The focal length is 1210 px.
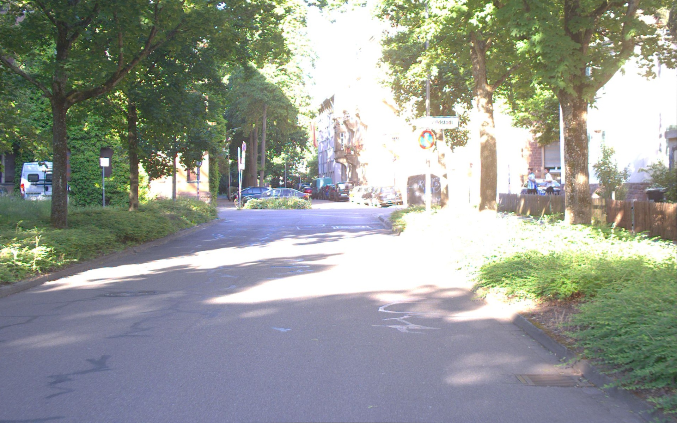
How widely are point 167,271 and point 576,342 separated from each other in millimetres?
12801

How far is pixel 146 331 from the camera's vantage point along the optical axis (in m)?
13.1

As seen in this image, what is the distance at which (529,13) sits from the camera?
17.6 meters

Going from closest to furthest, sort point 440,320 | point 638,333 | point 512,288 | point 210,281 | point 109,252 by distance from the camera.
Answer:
point 638,333 → point 440,320 → point 512,288 → point 210,281 → point 109,252

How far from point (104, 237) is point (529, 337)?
1518 centimetres

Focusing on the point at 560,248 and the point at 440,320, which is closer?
the point at 440,320

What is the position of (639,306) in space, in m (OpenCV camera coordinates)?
(2.73, 0.89, 10.89)

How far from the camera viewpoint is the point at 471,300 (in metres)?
16.4

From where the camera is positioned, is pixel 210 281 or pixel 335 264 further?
pixel 335 264

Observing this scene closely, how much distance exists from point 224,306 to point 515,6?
265 inches

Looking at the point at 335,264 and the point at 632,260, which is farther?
the point at 335,264

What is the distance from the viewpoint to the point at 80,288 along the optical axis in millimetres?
19342

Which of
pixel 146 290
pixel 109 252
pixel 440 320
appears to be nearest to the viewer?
pixel 440 320

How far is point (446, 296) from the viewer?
17.1 metres

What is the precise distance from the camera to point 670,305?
1008 cm

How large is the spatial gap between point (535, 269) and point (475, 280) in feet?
8.89

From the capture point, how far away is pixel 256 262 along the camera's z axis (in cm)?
2454

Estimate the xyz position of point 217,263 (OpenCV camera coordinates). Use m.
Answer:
(-2.46, 1.15, 24.90)

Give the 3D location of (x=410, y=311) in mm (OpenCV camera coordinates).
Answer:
(925, 1292, 15038)

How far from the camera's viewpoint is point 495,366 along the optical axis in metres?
10.5

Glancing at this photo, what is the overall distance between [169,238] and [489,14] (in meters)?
18.4

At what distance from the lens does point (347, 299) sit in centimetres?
1674

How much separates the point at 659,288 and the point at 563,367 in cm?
202
